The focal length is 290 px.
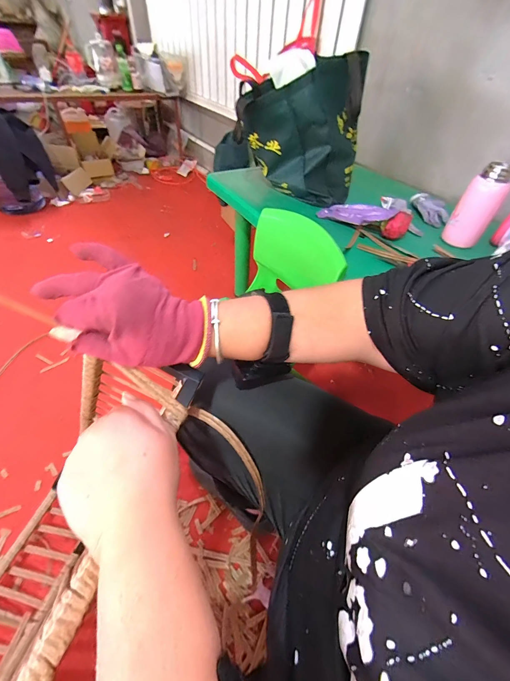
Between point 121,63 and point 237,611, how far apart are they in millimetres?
2764

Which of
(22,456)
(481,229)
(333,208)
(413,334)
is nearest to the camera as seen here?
(413,334)

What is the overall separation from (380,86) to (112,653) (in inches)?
44.80

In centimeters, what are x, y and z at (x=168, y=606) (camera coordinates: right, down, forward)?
(-4.7, 14.4, 15.6)

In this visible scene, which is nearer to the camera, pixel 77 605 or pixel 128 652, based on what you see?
pixel 128 652

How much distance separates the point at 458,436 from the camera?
0.177 m

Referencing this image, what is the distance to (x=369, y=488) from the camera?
0.205 metres

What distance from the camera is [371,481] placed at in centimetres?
20.8

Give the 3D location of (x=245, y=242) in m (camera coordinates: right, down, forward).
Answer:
(-0.035, -0.350, 1.024)

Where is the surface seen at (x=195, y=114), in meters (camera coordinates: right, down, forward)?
(-0.413, -1.554, 1.983)

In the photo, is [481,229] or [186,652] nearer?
[186,652]

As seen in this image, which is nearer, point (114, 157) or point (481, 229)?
point (481, 229)

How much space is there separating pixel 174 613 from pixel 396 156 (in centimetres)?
118.2

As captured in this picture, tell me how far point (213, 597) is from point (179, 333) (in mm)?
676

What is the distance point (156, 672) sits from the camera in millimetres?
139

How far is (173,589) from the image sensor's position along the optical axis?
16.3 centimetres

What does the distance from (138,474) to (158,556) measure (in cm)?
5.1

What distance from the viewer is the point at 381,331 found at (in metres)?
0.287

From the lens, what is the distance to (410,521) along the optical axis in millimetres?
167

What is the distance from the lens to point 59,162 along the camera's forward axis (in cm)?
185.2

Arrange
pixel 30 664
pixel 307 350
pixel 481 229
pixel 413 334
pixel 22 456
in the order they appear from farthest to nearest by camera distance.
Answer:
pixel 22 456
pixel 481 229
pixel 307 350
pixel 413 334
pixel 30 664

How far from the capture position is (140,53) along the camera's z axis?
175.1 centimetres

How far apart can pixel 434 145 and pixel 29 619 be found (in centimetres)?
148.6
